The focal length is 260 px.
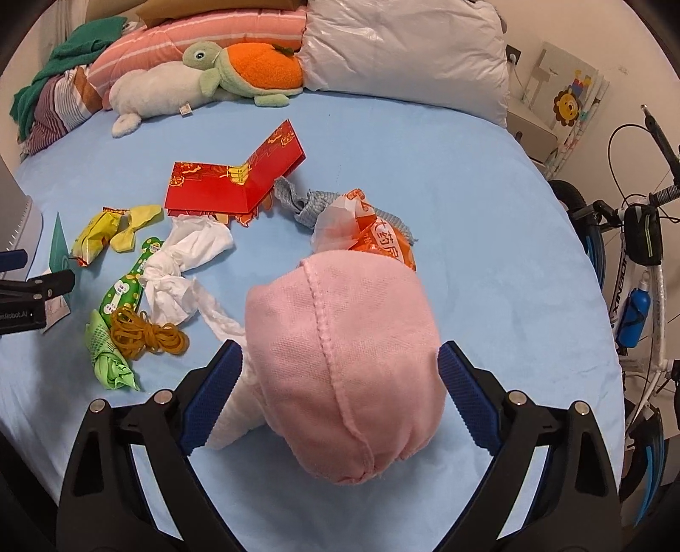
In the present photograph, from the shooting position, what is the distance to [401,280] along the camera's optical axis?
121 millimetres

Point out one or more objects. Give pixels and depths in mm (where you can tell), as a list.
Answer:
- bicycle [638, 263]
- grey sock [306, 204]: 217 mm
- orange plastic bag [374, 238]: 177 mm

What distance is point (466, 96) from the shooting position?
410 mm

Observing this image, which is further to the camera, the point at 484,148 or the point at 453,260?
the point at 484,148

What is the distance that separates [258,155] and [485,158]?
1.185 ft

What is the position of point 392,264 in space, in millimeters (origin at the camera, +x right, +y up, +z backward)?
(25, 4, -124)

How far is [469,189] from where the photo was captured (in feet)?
1.013

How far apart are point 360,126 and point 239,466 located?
429mm

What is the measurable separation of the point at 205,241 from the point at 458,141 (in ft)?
1.378

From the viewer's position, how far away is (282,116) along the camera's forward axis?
350 mm

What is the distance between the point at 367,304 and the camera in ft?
0.368

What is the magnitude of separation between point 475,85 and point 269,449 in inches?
25.67

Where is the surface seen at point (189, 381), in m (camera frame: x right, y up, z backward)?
(-0.052, -0.038, -0.074)

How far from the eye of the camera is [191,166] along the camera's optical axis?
242mm

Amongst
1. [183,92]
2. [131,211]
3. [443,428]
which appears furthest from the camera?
[183,92]

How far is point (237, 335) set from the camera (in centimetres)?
16.9

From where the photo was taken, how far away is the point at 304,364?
0.102 metres

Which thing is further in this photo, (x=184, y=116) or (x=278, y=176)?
(x=184, y=116)
